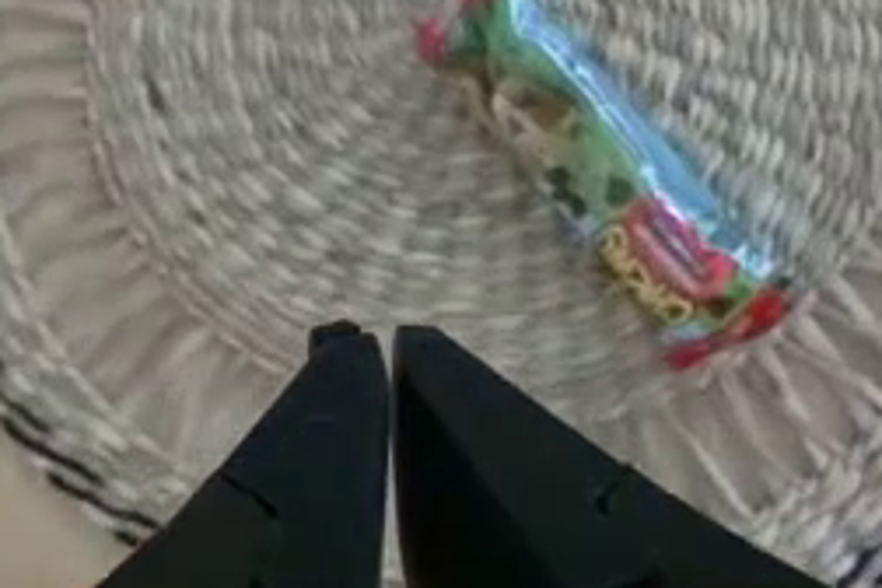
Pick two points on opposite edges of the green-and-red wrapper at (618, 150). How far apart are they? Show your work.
True span ≈ 3.7 cm
Edges: (555, 201), (659, 119)
Span in the image = √((659 − 555)² + (201 − 119)²) = 132 px
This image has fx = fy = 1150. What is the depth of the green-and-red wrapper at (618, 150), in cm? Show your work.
Distance = focal length × true span / span in the image = 1150 × 3.7 / 132 = 32.2 cm
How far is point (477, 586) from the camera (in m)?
0.078
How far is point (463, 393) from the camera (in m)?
0.090
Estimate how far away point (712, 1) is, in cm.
33.8
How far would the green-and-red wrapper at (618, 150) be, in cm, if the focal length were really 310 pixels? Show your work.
Distance = focal length × true span / span in the image = 310 × 3.7 / 132 = 8.7 cm
